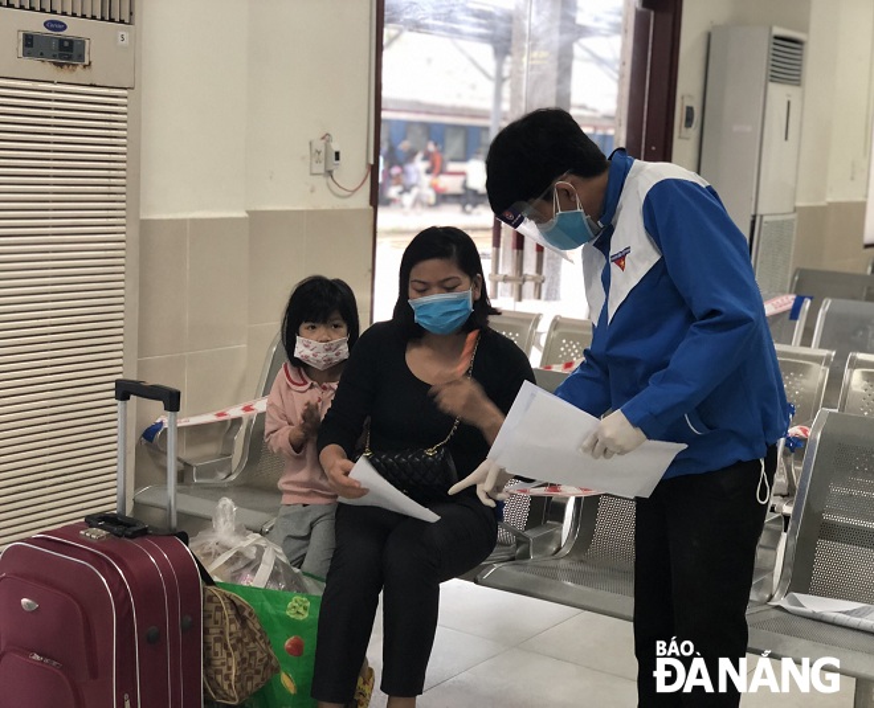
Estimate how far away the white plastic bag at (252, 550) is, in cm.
320.9
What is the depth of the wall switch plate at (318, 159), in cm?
514.5
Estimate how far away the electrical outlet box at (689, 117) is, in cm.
775.8
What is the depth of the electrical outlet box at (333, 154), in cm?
518.8
